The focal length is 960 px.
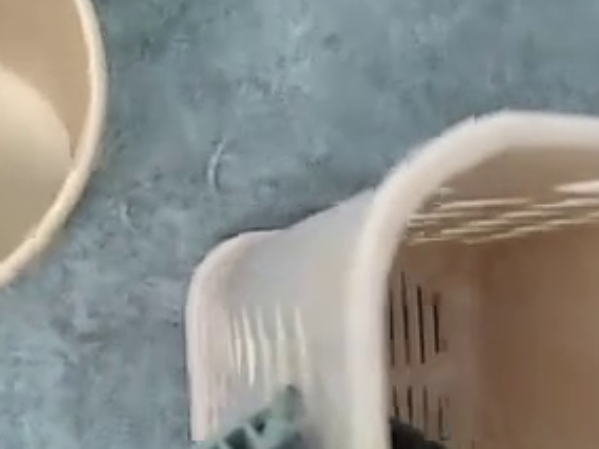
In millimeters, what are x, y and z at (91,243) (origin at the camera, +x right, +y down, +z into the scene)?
(-49, 5, 235)

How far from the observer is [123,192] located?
238 mm

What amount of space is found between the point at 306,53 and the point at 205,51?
0.03m

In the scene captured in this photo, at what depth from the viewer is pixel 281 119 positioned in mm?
246

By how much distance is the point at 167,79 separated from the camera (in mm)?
242

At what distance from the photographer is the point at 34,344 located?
0.23 m

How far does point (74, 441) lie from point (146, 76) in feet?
0.29

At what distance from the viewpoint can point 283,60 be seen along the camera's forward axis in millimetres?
247

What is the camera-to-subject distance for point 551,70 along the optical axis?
10.20 inches

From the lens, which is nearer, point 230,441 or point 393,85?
point 230,441

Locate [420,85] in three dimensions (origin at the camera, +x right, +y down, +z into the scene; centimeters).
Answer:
(3.2, -3.6, 25.2)

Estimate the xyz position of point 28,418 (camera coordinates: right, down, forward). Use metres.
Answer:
(-0.063, 0.046, 0.230)

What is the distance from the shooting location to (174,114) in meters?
0.24

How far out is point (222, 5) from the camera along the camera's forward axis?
0.24 m

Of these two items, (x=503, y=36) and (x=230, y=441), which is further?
(x=503, y=36)

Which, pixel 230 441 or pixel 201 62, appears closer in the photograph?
pixel 230 441

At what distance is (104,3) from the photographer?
0.800 ft

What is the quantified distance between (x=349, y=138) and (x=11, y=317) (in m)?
0.09

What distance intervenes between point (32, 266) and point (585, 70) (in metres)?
0.15

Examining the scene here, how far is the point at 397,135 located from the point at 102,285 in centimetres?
8.4
